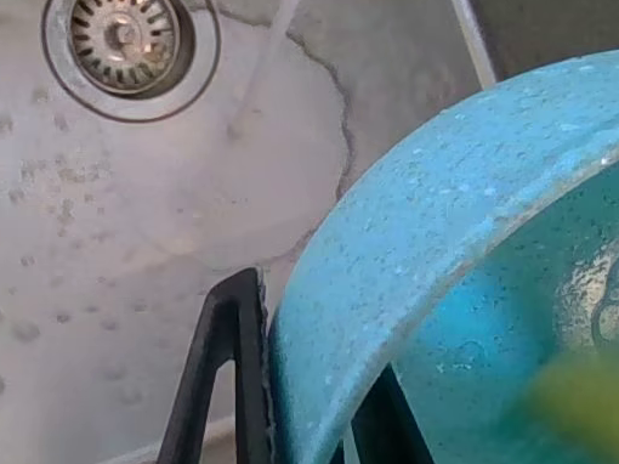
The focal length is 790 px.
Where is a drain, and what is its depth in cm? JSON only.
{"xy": [130, 28], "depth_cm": 54.5}
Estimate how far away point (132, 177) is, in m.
0.532
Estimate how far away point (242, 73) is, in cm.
55.3
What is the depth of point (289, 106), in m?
0.555
